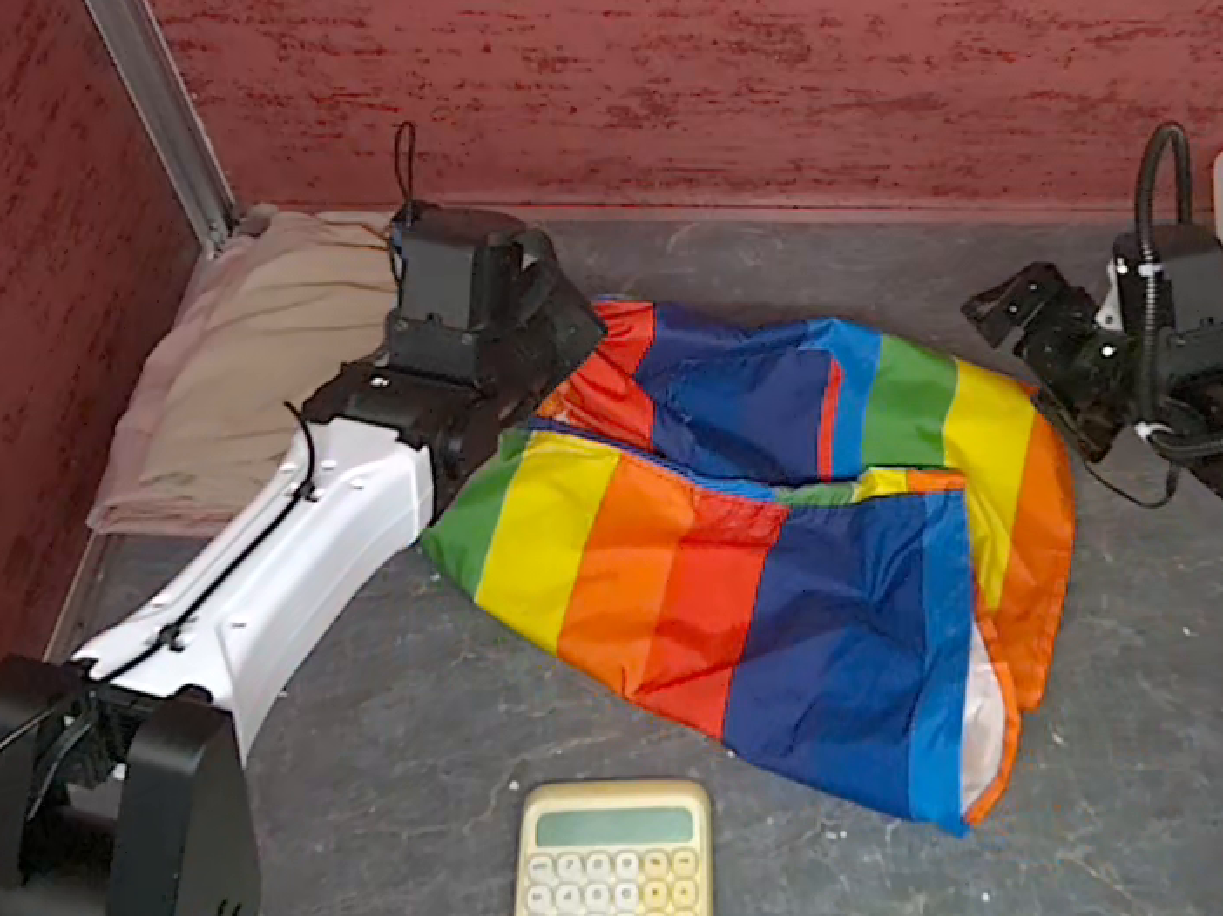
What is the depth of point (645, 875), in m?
0.825
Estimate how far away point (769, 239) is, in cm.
124.0
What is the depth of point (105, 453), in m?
1.032
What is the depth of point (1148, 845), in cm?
86.5
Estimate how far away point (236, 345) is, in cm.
105.4
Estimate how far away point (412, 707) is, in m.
0.921
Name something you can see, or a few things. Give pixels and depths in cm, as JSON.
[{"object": "yellow calculator", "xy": [614, 871], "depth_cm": 82.1}]
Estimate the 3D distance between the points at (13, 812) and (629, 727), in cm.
51.3
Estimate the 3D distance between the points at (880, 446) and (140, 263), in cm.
69.4
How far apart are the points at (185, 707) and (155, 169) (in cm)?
87.4
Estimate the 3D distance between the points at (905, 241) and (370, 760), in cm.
67.4
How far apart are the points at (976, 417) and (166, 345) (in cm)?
69.8
